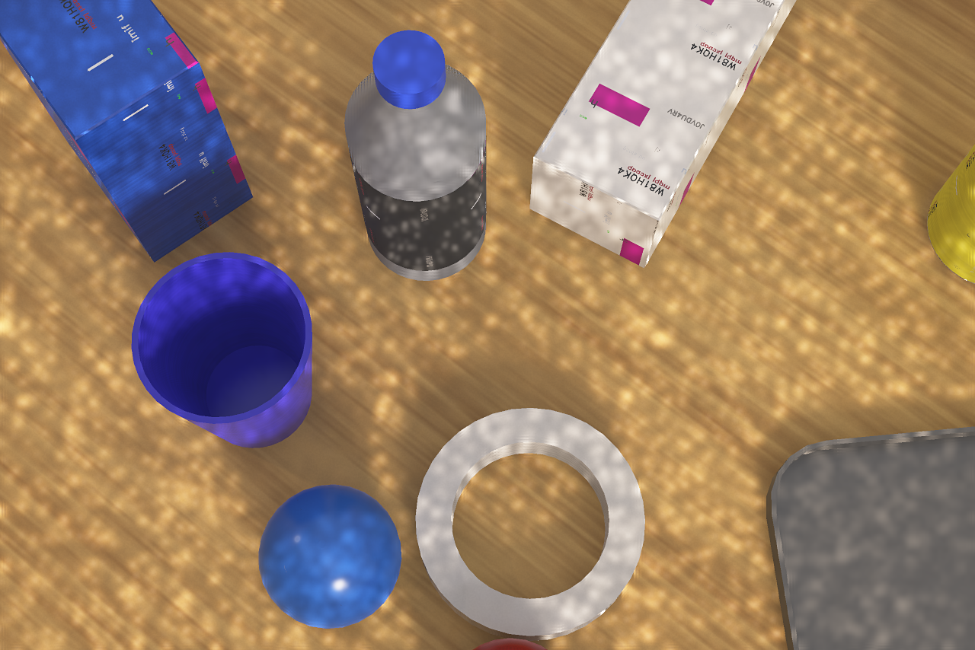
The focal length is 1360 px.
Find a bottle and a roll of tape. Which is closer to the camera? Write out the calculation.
Bottle: at (419, 158), depth ≈ 59.2 cm
Roll of tape: at (564, 447), depth ≈ 66.3 cm
Depths: 59.2 < 66.3
Answer: bottle
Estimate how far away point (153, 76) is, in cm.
59.0
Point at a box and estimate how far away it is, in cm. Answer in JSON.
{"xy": [130, 111], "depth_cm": 59.0}
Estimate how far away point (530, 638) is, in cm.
64.4
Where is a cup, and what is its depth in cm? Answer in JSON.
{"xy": [228, 348], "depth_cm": 69.3}
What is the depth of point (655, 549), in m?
0.67
